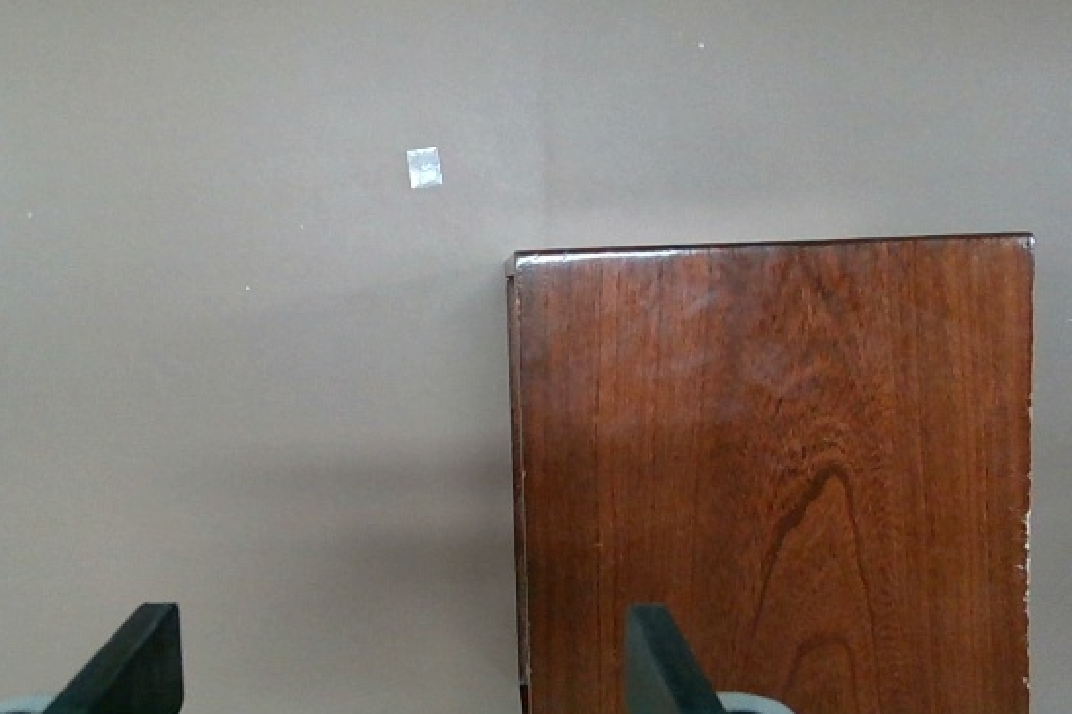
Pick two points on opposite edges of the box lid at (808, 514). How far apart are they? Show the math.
Physical span ≈ 25.7 cm
Endpoints: (516, 516), (1025, 514)
Span in the image = sqrt((1025 - 516)^2 + (516 - 514)^2) = 509 px
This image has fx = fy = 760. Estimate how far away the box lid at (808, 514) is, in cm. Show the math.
Distance = focal length * physical span / span in the image = 760 * 25.7 / 509 = 38.4 cm
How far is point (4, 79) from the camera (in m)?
0.583
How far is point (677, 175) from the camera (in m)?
0.576
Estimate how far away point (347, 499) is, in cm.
60.0
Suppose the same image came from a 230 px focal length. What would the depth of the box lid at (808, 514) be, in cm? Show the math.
Distance = focal length * physical span / span in the image = 230 * 25.7 / 509 = 11.6 cm
